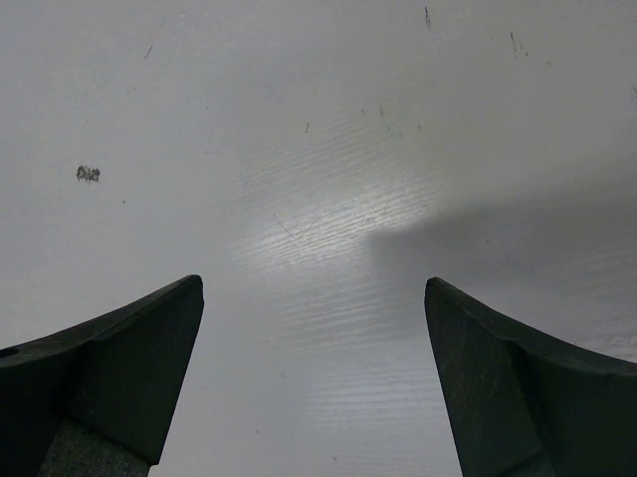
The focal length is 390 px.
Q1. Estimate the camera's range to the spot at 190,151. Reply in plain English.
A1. Around 27.2 cm.

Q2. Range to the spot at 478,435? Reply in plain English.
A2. Roughly 9.6 cm from the viewpoint.

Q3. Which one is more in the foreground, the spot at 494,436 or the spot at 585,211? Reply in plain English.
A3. The spot at 494,436 is closer.

